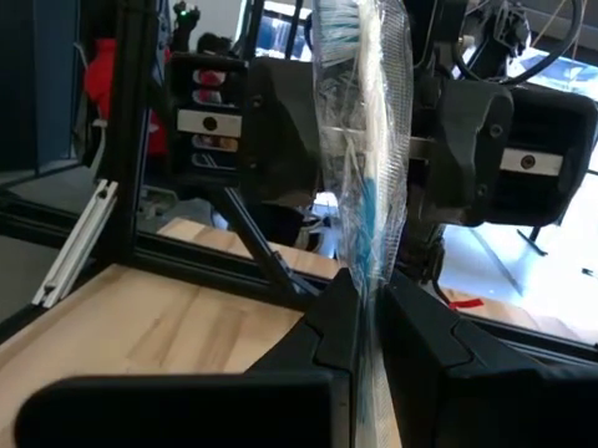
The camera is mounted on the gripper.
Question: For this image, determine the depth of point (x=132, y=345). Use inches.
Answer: Looks like 16 inches.

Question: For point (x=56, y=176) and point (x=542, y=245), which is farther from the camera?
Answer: Point (x=542, y=245) is the farther one.

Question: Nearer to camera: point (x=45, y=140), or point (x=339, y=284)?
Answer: Point (x=339, y=284), I think.

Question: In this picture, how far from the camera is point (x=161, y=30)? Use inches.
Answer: Looks like 18 inches.

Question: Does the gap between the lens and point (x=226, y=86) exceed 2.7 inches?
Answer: yes

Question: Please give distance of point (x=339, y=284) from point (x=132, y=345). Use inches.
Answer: About 14 inches apart.

